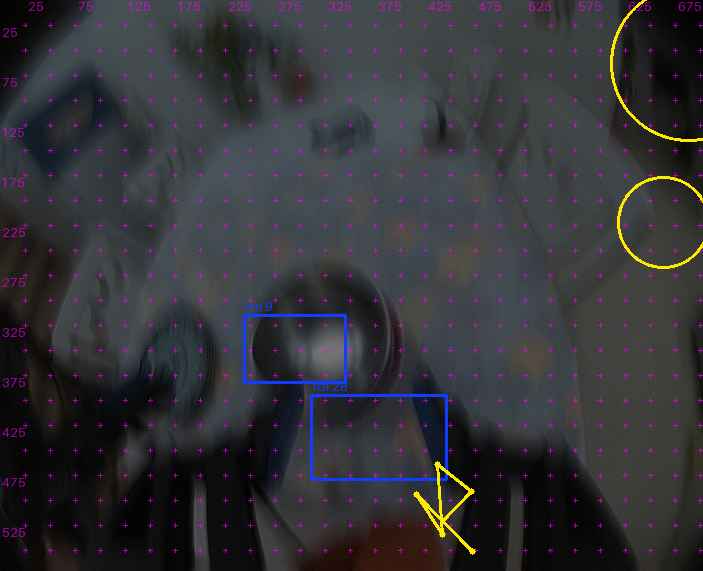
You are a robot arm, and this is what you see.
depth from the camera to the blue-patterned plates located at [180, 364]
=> 0.343 metres
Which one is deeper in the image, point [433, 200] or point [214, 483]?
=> point [433, 200]
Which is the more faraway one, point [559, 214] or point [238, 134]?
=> point [238, 134]
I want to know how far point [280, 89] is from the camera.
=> 0.742 metres
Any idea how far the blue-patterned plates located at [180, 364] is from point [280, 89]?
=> 1.004 metres
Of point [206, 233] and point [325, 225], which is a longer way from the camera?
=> point [206, 233]
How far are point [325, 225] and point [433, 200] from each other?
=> 0.171 metres
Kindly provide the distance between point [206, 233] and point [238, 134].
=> 0.559 metres
